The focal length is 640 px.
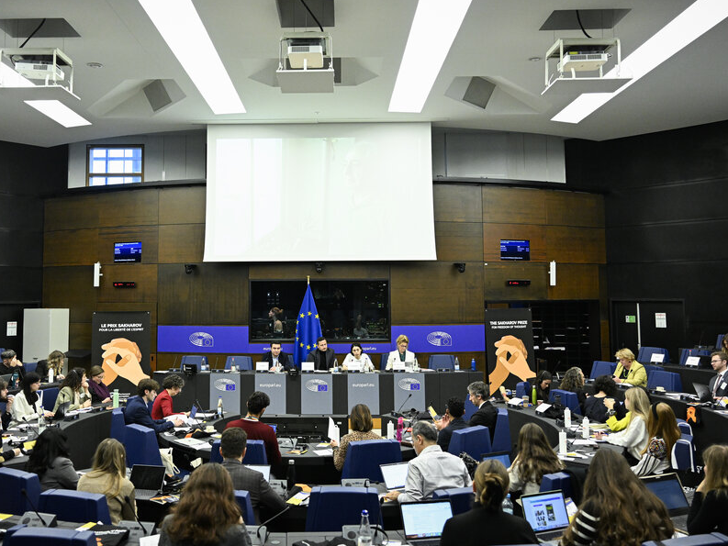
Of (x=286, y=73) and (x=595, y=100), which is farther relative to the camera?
(x=595, y=100)

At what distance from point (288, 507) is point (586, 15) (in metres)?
6.59

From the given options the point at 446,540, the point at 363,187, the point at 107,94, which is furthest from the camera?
the point at 363,187

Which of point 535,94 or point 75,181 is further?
point 75,181

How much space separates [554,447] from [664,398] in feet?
9.90

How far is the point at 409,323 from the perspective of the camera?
13074 millimetres

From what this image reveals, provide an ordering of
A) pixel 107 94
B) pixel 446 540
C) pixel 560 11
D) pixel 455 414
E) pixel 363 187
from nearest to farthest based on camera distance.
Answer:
pixel 446 540, pixel 455 414, pixel 560 11, pixel 107 94, pixel 363 187

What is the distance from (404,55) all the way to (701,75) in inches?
179

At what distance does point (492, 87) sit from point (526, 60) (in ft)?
7.51

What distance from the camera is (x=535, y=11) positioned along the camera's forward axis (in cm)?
754

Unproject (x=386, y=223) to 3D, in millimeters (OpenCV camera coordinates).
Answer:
(425, -1003, 12856)

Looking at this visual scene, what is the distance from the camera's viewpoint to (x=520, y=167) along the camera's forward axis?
1411 centimetres

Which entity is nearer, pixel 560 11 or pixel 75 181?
pixel 560 11

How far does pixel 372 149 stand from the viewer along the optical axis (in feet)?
42.1

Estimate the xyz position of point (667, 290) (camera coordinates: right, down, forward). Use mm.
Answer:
(6298, 336, 13914)

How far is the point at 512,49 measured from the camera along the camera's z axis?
28.8 ft

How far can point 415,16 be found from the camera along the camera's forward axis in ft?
25.5

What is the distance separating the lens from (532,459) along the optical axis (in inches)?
173

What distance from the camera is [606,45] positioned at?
761 centimetres

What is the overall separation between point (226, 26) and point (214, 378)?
550 centimetres

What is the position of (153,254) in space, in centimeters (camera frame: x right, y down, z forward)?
(-438, -38, 1308)

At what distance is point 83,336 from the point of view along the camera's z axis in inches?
531

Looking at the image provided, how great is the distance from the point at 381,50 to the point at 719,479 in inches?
271
